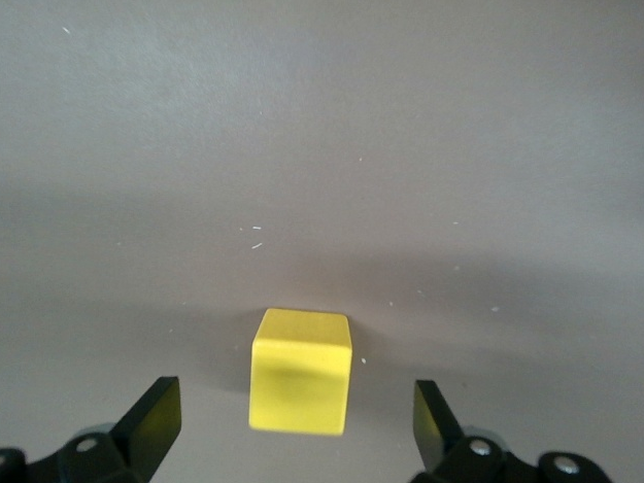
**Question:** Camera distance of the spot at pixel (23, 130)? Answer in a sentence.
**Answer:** That's 22.9 centimetres.

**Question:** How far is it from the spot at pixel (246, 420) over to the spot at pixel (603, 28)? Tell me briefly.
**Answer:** Looks like 30.6 centimetres.

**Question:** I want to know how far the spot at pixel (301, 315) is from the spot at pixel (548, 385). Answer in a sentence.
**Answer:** It's about 16.1 centimetres.

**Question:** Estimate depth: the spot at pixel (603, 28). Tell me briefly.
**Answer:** Close to 20.8 centimetres.

